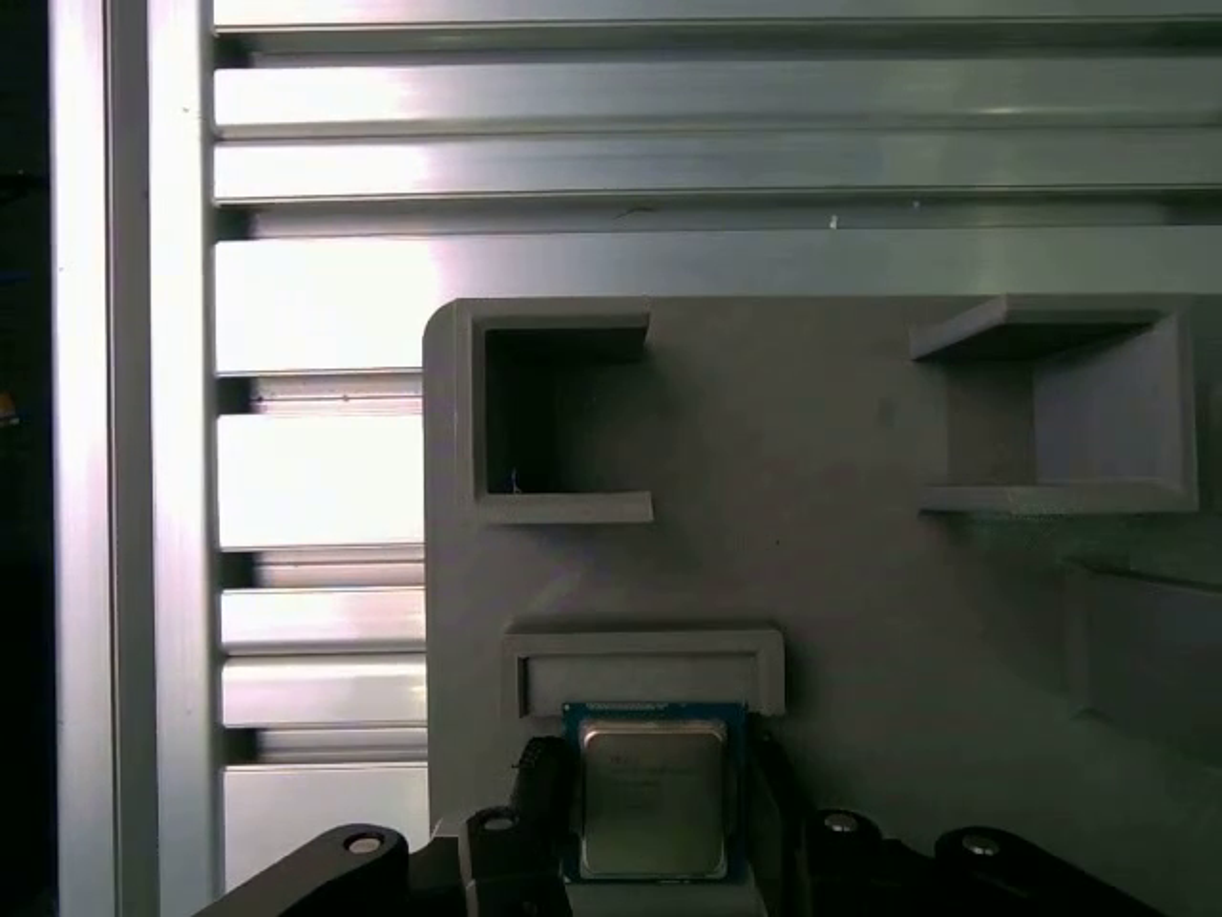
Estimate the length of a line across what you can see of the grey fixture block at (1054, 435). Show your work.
Physical span ≈ 3.7 cm
Edges: (1049, 298), (1057, 514)
Span in pixels = sqrt((1057 - 1049)^2 + (514 - 298)^2) = 216 px
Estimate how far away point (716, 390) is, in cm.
16.6
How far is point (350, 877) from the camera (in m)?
0.094
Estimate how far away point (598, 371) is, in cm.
16.6
